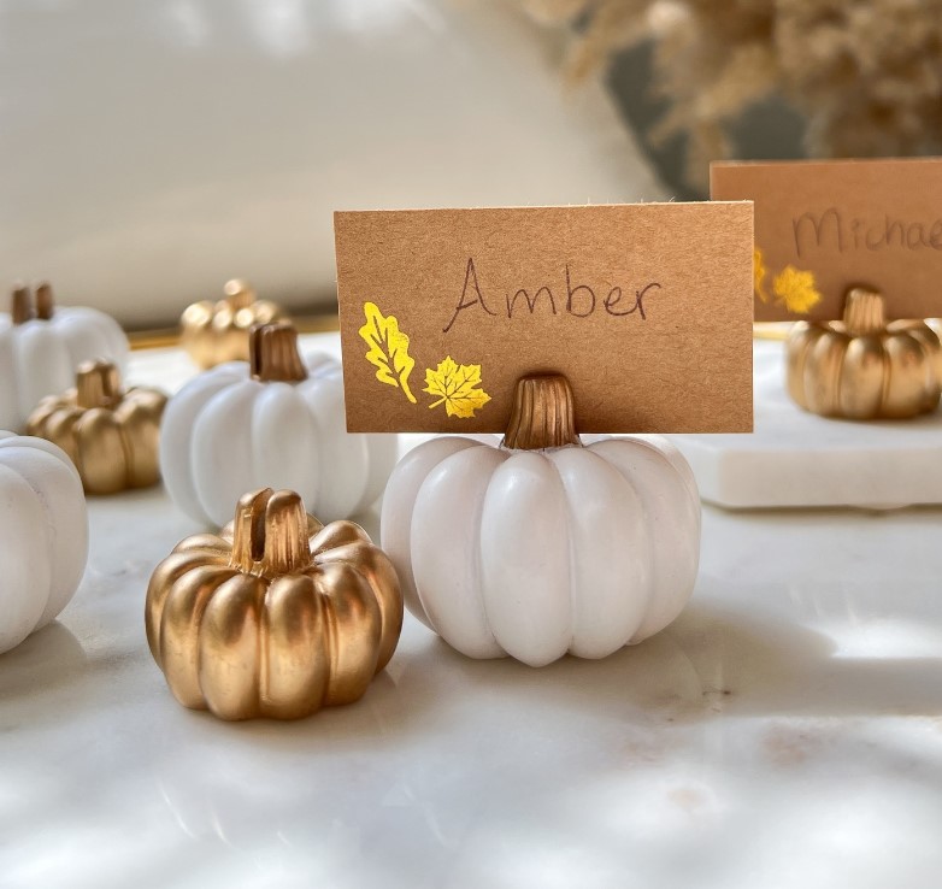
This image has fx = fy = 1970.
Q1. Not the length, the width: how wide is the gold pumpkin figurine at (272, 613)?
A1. 4.9 cm

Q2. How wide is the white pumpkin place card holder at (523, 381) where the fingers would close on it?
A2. 8.2 cm

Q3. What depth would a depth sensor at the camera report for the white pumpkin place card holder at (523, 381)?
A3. 40.1 cm

